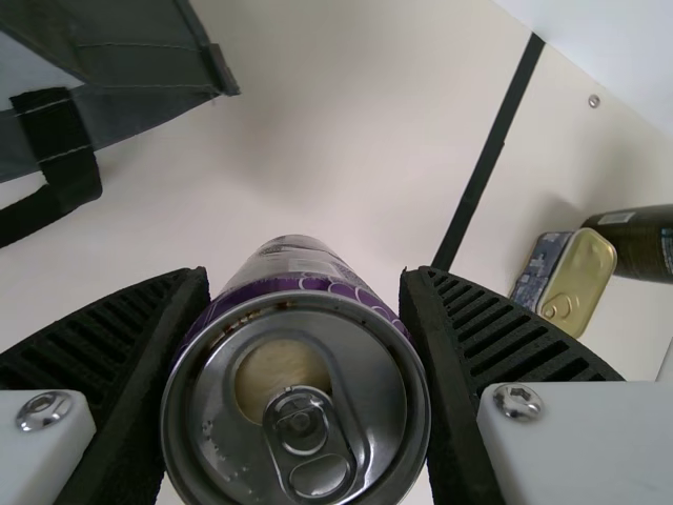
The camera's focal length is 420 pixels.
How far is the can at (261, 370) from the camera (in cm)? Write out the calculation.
True span ≈ 5.0 cm
Endpoints: (172, 370), (423, 370)
Span in the image = 423 - 172 = 251 px
Distance = focal length · true span / span in the image = 420 · 5.0 / 251 = 8.4 cm
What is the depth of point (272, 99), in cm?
33.9
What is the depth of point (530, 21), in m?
0.396
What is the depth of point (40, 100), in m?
0.202
